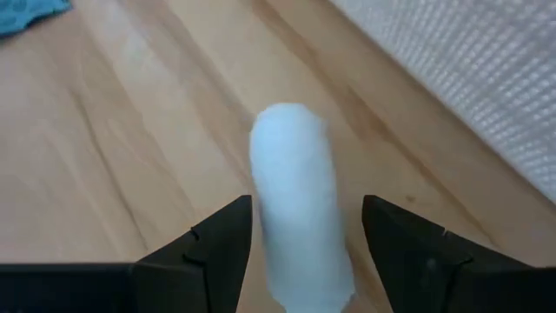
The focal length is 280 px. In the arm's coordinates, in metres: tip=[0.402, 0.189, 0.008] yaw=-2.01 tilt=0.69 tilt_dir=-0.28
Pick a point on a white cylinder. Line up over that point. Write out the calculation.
White cylinder: at (299, 204)
Going straight down, the gripper lands at: (306, 206)
Offset right in the picture ≈ -0.003 m
Offset up in the picture ≈ 0.001 m
Picture right, in the arm's axes = (cos(yaw), sin(yaw)) = (cos(-2.01), sin(-2.01)) = (-0.425, -0.905)
Picture up, in the arm's axes = (-sin(yaw), cos(yaw)) = (0.905, -0.425)
Move = offset right * picture right + offset up * picture up = -0.003 * (-0.425, -0.905) + 0.001 * (0.905, -0.425) = (0.002, 0.002) m
Goal = tip + move = (0.402, 0.189) + (0.002, 0.002) = (0.404, 0.191) m
Distance to move = sqrt(0.002^2 + 0.002^2) = 0.003 m
Lined up to begin with (within 0.02 m)? 0.003 < 0.02, so yes
